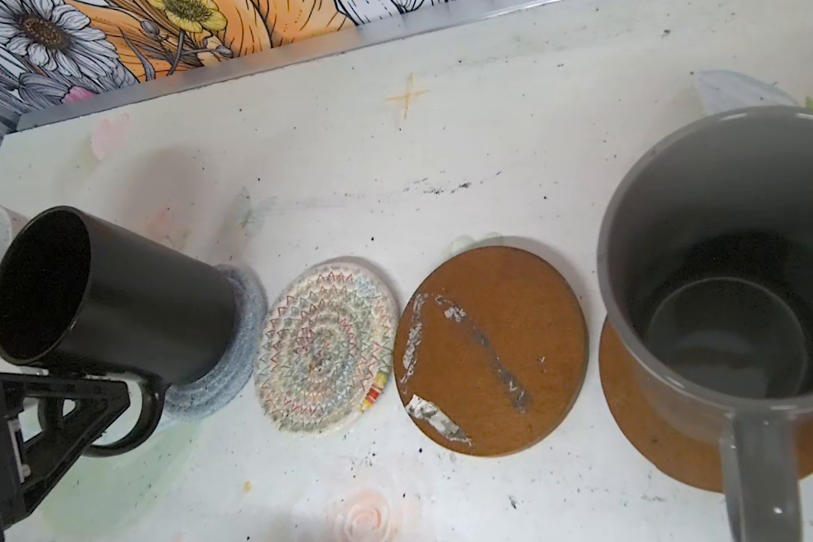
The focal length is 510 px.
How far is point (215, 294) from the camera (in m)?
0.339
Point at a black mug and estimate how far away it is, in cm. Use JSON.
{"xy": [119, 292], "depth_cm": 27.5}
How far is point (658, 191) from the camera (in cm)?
16.4
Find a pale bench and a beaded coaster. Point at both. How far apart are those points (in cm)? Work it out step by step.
Pale bench: at (542, 515), depth ≈ 25.3 cm
Beaded coaster: at (327, 347), depth ≈ 32.3 cm
Gap across the image ≈ 14.3 cm
Depth gap = 32.3 - 25.3 = 7.0 cm
Straight-line distance = sqrt(gap across the image^2 + depth gap^2) = sqrt(14.3^2 + 7.0^2) = 15.9 cm
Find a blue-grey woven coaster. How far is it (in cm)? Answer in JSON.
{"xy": [216, 384], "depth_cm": 34.5}
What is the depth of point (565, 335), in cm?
26.4
